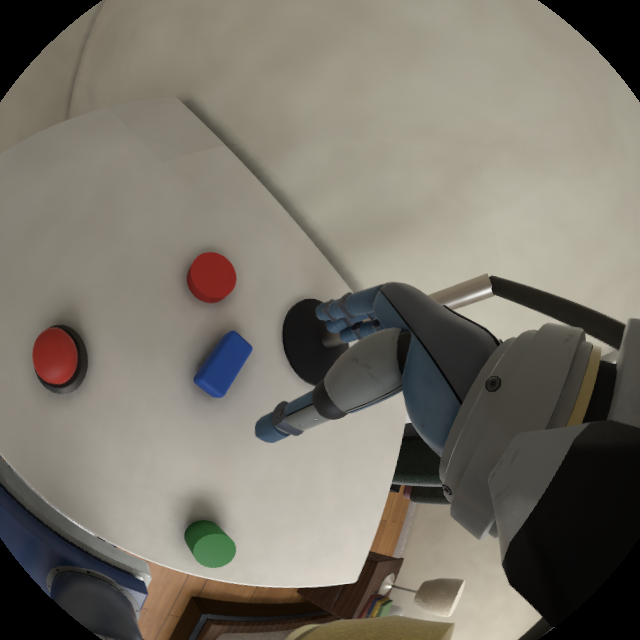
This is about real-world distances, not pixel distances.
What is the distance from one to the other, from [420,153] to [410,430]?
61.07 inches

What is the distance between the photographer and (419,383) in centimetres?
6.4

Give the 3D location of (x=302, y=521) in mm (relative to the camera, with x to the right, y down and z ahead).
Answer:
(-35, 398, 339)

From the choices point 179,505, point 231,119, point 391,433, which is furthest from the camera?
point 391,433

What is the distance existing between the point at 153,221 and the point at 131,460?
0.376m

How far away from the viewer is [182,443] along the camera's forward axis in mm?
260

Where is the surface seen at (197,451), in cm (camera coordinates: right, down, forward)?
(-17.9, 19.2, 27.1)

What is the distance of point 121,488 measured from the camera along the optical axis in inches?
6.63

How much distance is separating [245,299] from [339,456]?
1.287 feet

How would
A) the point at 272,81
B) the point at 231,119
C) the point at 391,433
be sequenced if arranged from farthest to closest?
the point at 391,433, the point at 231,119, the point at 272,81

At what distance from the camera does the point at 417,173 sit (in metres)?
0.424

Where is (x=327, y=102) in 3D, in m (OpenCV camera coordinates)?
(0.017, -0.493, 0.366)

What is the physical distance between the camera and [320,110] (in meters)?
0.385

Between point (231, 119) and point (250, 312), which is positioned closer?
point (250, 312)

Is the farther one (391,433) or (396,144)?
(391,433)

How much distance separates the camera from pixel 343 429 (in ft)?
1.629

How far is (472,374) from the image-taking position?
0.170 ft

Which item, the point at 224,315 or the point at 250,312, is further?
the point at 250,312

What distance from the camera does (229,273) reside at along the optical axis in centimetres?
37.3

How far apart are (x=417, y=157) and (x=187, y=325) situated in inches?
22.24

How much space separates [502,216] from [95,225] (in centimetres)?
81.7

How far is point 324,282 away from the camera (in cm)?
60.0

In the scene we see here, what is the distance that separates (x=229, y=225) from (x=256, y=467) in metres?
0.460
